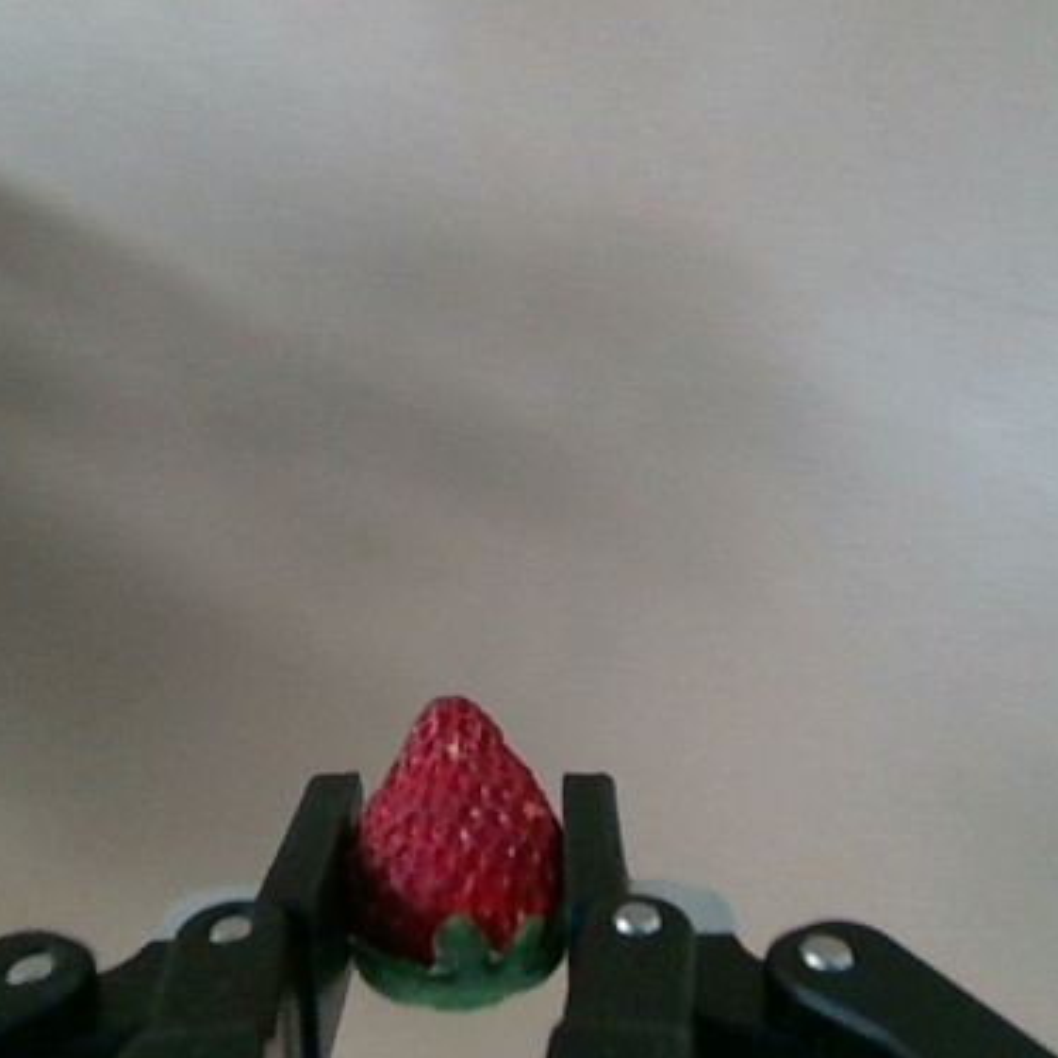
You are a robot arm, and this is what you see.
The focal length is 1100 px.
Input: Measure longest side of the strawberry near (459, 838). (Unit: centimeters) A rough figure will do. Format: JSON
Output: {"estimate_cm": 4}
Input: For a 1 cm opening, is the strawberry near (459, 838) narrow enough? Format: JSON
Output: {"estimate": false}
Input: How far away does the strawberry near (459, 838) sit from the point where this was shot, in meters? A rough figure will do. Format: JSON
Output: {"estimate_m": 0.13}
